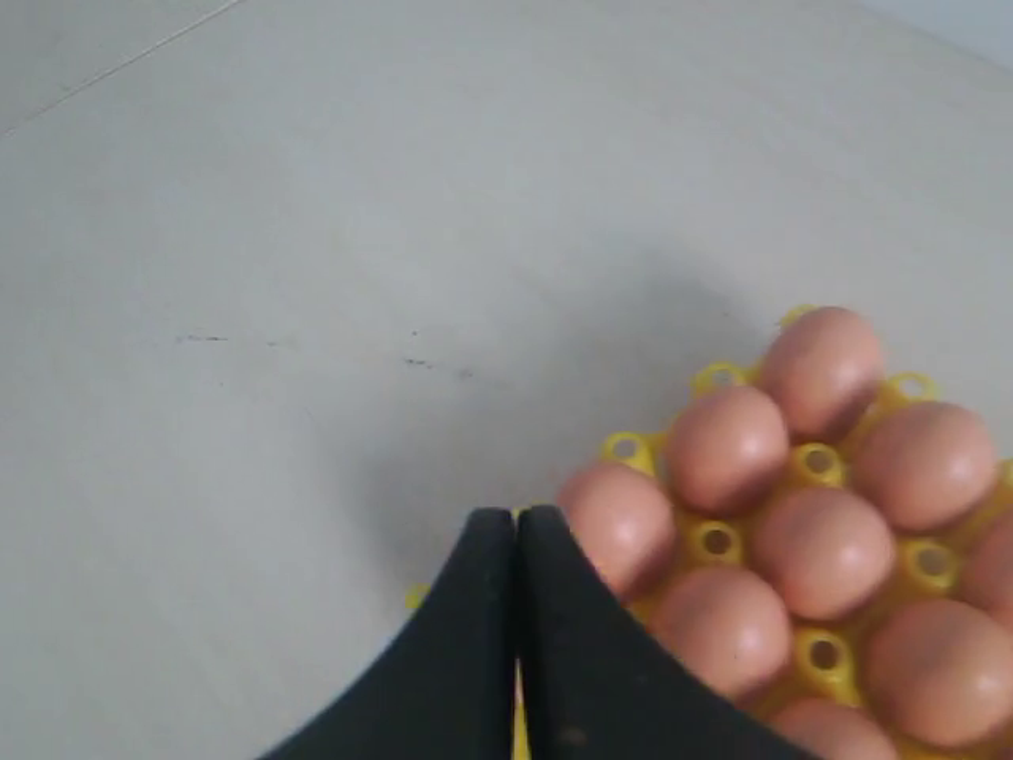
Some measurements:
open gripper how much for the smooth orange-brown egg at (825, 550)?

around 4.1 centimetres

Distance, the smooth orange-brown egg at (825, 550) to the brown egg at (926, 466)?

around 4.7 centimetres

